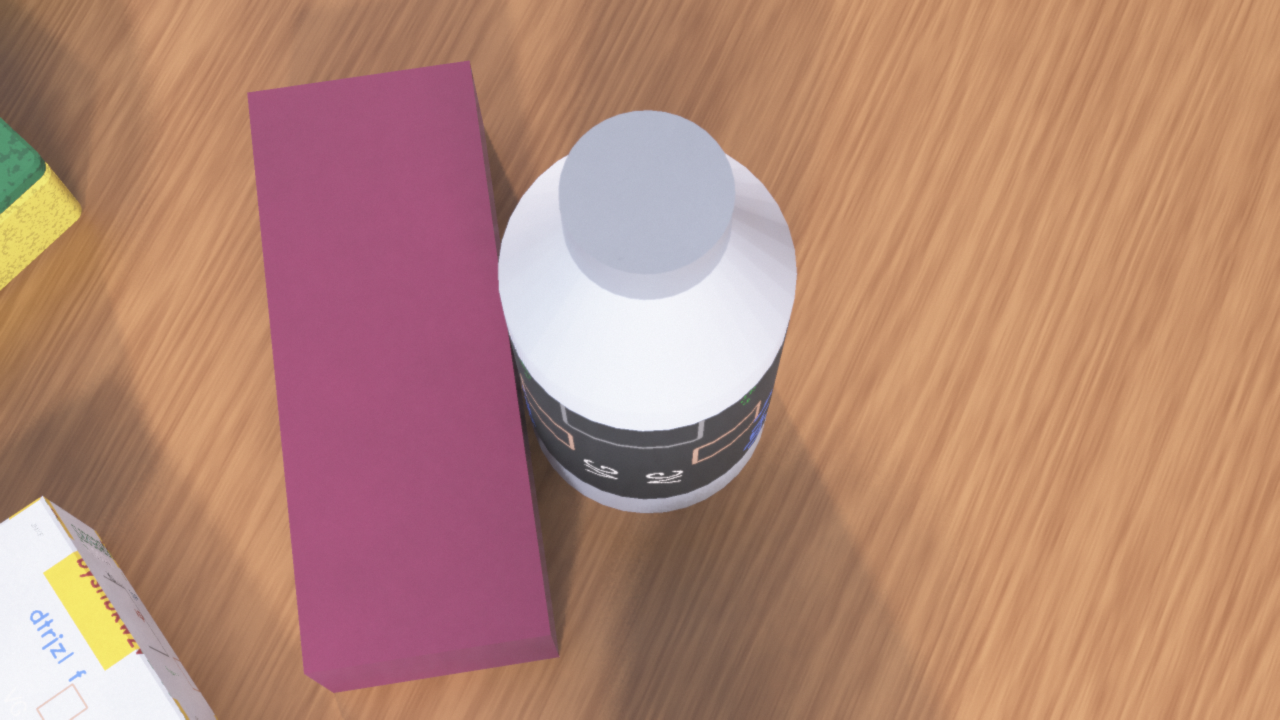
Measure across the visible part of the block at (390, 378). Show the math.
Actual size ≈ 13.7 cm
Endpoints: (348, 78), (433, 676)
Apparent size = √((433 - 348)² + (676 - 78)²) = 604 px
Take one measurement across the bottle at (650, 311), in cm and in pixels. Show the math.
Actual size ≈ 5.5 cm
Endpoints: (512, 346), (796, 275)
Apparent size = √((796 - 512)² + (346 - 275)²) = 293 px
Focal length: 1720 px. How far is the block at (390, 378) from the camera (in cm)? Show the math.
Distance = focal length × actual size / apparent size = 1720 × 13.7 / 604 = 39.0 cm
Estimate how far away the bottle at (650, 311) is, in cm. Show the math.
Distance = focal length × actual size / apparent size = 1720 × 5.5 / 293 = 32.3 cm
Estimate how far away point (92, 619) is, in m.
0.356
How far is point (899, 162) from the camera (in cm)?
42.7
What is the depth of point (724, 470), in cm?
38.5
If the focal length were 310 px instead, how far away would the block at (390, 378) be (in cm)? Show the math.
Distance = focal length × actual size / apparent size = 310 × 13.7 / 604 = 7.0 cm
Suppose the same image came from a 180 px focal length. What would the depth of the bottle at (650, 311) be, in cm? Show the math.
Distance = focal length × actual size / apparent size = 180 × 5.5 / 293 = 3.4 cm
